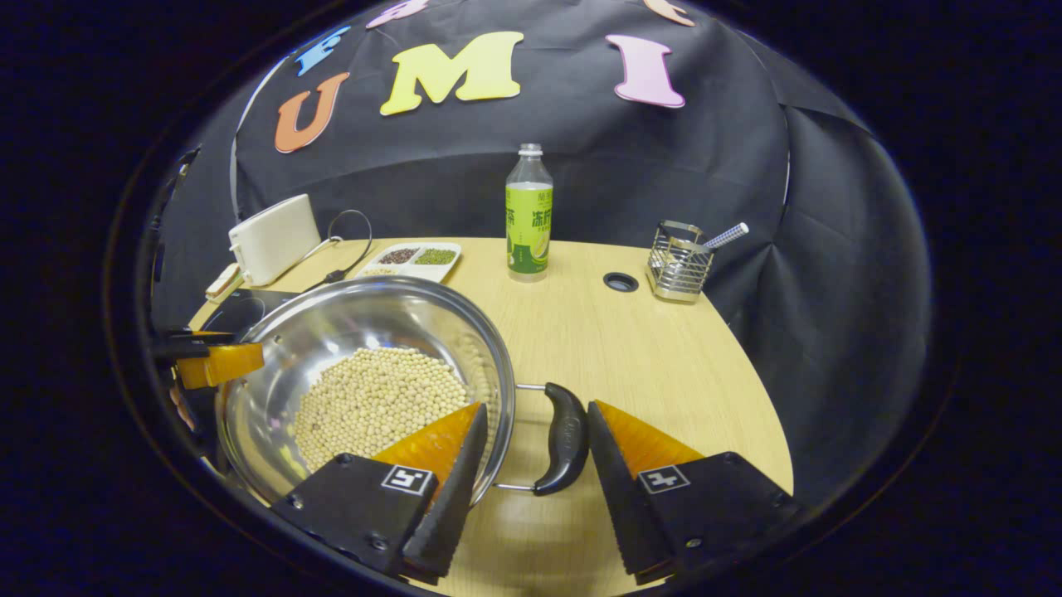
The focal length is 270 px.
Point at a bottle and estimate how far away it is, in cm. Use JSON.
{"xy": [528, 215], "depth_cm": 32.6}
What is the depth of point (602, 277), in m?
0.408
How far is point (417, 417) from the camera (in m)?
0.185
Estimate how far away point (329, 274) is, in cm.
35.8
